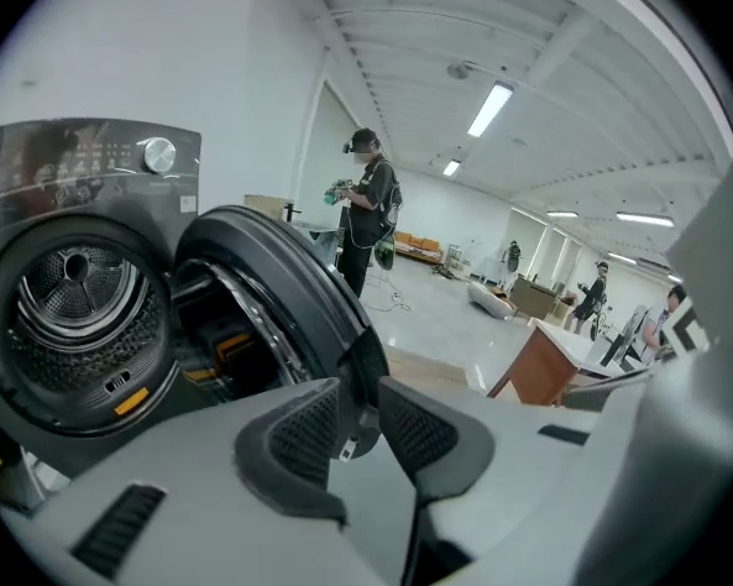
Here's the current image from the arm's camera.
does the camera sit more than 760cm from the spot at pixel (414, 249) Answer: no
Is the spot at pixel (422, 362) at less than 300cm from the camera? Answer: yes
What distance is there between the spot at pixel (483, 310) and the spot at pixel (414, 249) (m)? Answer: 2.917m
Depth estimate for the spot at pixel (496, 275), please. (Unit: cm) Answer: 527.1cm
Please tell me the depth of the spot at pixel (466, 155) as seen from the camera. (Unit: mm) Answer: 3151mm
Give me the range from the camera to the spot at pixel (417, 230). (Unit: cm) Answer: 550.8cm
